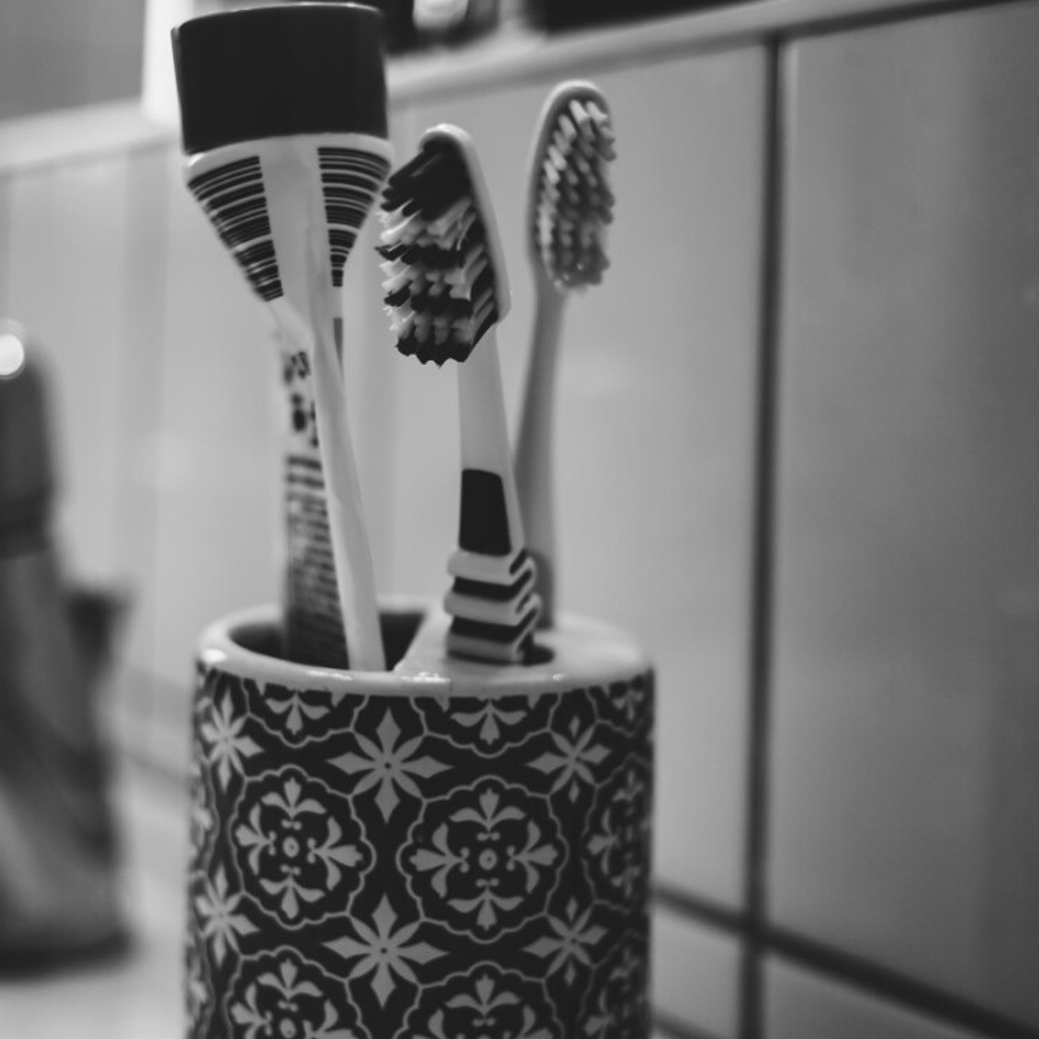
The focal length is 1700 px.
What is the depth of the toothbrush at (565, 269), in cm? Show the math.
Opposite edges: (576, 82), (552, 624)
Actual span parallel to the image plane ≈ 10.9 cm
Apparent span = √((576 − 552)² + (624 − 82)²) = 543 px
Depth = focal length × actual span / apparent span = 1700 × 10.9 / 543 = 34.1 cm
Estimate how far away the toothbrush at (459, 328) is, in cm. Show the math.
Opposite edges: (425, 134), (493, 663)
Actual span parallel to the image plane ≈ 8.8 cm
Apparent span = √((493 − 425)² + (663 − 134)²) = 533 px
Depth = focal length × actual span / apparent span = 1700 × 8.8 / 533 = 28.1 cm
